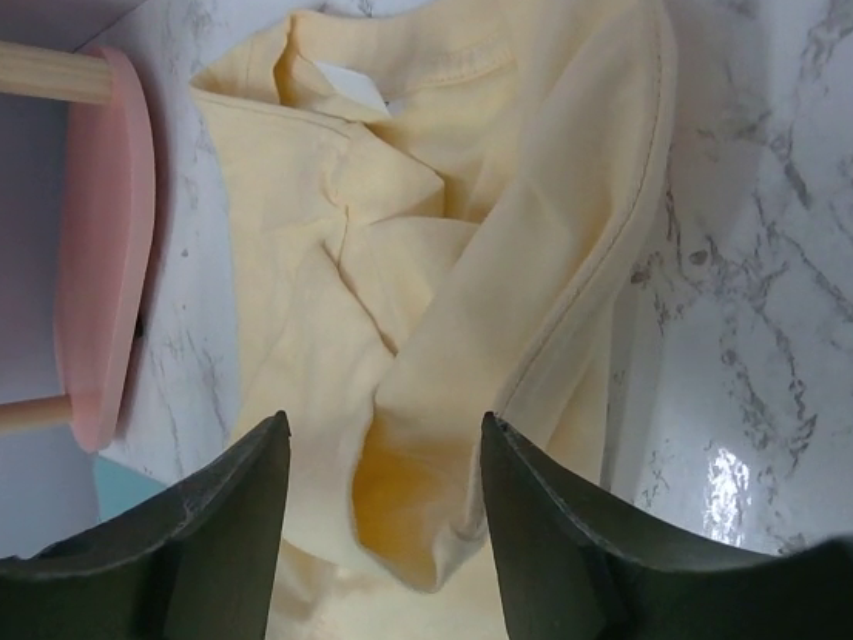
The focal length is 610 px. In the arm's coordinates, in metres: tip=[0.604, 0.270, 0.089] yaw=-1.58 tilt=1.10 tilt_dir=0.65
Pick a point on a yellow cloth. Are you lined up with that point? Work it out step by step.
Yellow cloth: pixel (434, 252)
Where the gripper would land if lowered vertically: (472, 412)
Offset right in the picture ≈ -0.022 m
Offset up in the picture ≈ 0.047 m
Picture right, in the arm's axes = (cos(yaw), sin(yaw)) = (cos(-1.58), sin(-1.58)) = (-0.009, -1.000)
Picture up, in the arm's axes = (-sin(yaw), cos(yaw)) = (1.000, -0.009)
Move = offset right × picture right + offset up × picture up = -0.022 × (-0.009, -1.000) + 0.047 × (1.000, -0.009) = (0.047, 0.022) m
Goal = tip + move = (0.604, 0.270) + (0.047, 0.022) = (0.651, 0.292) m
Distance to move = √(0.047² + 0.022²) = 0.052 m
Lined up (within 0.02 m)? 0.052 ≥ 0.02, so no
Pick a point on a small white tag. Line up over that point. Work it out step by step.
Small white tag: pixel (355, 85)
Where the gripper would land if lowered vertically: (472, 412)
Offset right in the picture ≈ -0.058 m
Offset up in the picture ≈ 0.105 m
Picture right, in the arm's axes = (cos(yaw), sin(yaw)) = (cos(-1.58), sin(-1.58)) = (-0.009, -1.000)
Picture up, in the arm's axes = (-sin(yaw), cos(yaw)) = (1.000, -0.009)
Move = offset right × picture right + offset up × picture up = -0.058 × (-0.009, -1.000) + 0.105 × (1.000, -0.009) = (0.106, 0.057) m
Goal = tip + move = (0.604, 0.270) + (0.106, 0.057) = (0.710, 0.327) m
Distance to move = √(0.106² + 0.057²) = 0.120 m
Lined up before moving (within 0.02 m)? 0.120 ≥ 0.02, so no
